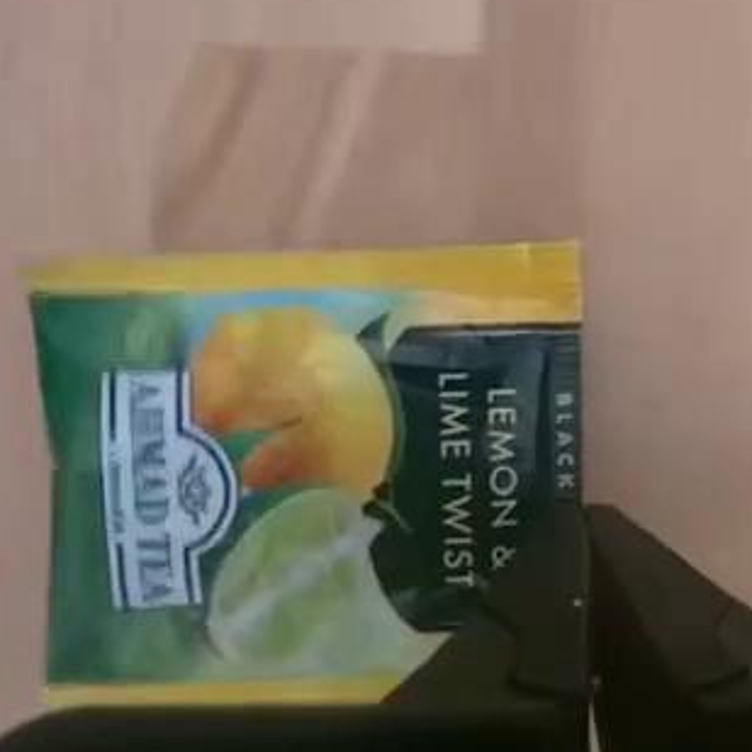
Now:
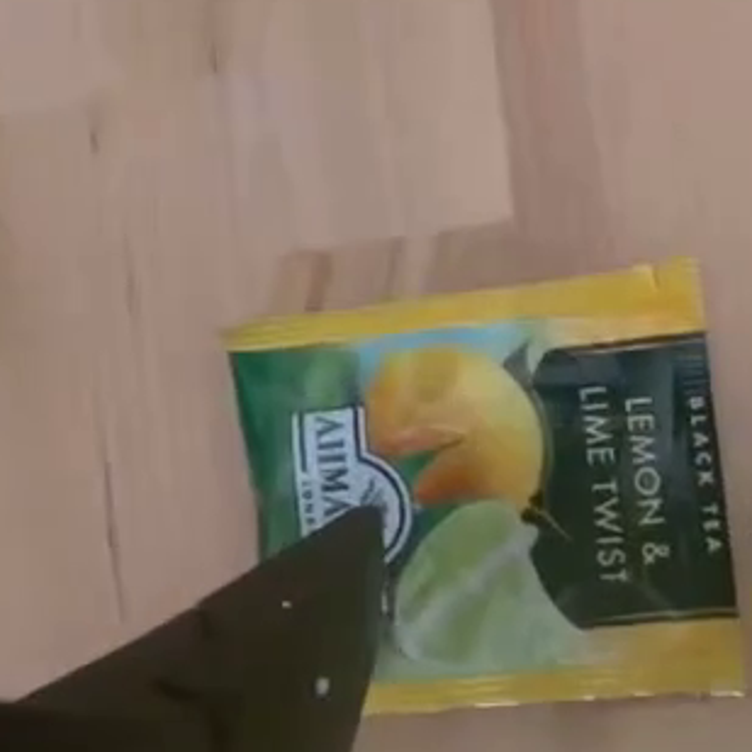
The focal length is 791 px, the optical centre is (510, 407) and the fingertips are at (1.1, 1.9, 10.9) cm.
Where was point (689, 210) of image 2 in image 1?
[653, 98]
